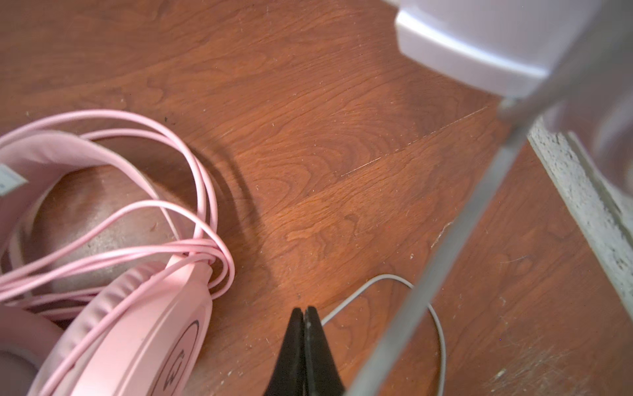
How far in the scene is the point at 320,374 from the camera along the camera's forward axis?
0.060m

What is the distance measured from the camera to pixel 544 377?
238mm

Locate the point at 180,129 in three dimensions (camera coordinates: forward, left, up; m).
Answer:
(0.219, 0.121, 0.058)

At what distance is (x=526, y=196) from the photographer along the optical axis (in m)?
0.281

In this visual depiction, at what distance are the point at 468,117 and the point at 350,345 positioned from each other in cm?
29.4

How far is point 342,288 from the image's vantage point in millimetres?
217

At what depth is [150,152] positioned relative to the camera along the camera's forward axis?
210mm

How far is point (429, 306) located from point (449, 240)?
0.236 ft

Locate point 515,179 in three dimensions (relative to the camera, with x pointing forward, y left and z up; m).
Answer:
(0.283, -0.270, 0.017)

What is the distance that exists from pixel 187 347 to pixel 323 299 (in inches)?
4.53

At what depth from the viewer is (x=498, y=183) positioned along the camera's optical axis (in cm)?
27.7

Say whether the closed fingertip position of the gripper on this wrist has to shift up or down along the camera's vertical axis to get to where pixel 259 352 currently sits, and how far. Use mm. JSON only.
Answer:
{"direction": "down", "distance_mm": 80}

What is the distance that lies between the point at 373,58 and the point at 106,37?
291 mm

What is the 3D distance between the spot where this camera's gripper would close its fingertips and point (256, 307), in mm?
122

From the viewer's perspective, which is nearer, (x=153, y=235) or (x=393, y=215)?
(x=153, y=235)

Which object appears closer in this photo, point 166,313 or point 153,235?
point 166,313

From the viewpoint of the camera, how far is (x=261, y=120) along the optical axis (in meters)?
0.236

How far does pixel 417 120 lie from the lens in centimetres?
27.2

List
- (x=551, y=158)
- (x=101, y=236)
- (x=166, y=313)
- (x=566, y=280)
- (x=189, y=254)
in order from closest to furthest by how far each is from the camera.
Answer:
(x=166, y=313), (x=189, y=254), (x=101, y=236), (x=566, y=280), (x=551, y=158)

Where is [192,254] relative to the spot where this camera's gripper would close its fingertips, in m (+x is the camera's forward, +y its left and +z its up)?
(0.053, 0.073, 0.012)

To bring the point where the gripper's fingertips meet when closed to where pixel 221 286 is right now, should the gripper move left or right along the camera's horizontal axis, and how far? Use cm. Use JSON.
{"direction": "left", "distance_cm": 7.1}

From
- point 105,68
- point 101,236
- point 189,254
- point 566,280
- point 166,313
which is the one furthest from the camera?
point 566,280

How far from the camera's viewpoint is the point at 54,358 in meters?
0.097

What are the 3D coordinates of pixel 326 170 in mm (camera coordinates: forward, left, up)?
(238, -24, 22)

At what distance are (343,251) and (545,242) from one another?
261 mm

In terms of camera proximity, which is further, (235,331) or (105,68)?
(105,68)

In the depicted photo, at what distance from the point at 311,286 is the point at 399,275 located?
9.4cm
